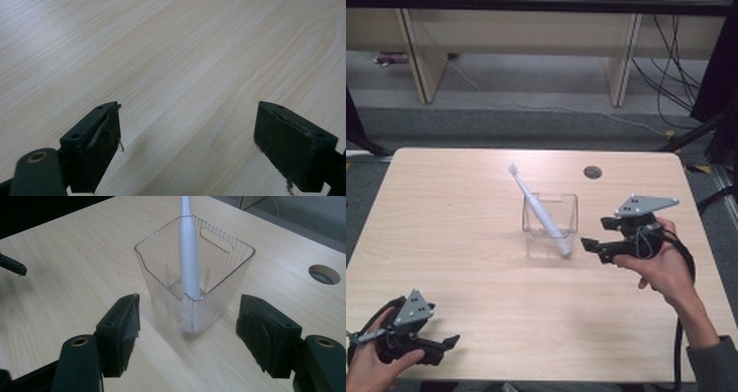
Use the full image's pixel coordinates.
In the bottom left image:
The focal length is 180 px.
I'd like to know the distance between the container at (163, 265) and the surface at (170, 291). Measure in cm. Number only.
8.2
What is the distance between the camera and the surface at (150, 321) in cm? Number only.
27.0
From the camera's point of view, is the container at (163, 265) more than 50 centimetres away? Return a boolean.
false
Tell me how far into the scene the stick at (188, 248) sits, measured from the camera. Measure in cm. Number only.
22.2
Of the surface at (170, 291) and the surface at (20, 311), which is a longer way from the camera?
surface at (20, 311)
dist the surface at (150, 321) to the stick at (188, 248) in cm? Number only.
12.2
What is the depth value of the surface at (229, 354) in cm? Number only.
23.6
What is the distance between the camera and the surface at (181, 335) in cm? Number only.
25.5
